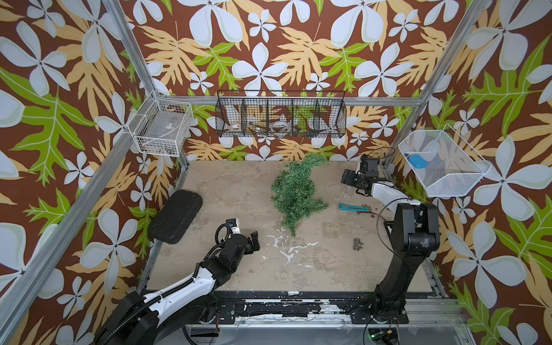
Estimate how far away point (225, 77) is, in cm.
88.6
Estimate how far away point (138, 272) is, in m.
0.858
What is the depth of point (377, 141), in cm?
116.1
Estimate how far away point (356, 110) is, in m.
1.013
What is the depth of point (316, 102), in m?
0.936
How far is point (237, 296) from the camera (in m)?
0.810
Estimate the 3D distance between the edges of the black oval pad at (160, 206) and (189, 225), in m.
0.165
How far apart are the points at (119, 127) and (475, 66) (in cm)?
125.2
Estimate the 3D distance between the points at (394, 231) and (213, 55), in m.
0.879
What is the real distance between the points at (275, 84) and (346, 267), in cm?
82.4
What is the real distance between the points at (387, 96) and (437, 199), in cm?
50.0
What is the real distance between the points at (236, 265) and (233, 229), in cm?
13.0
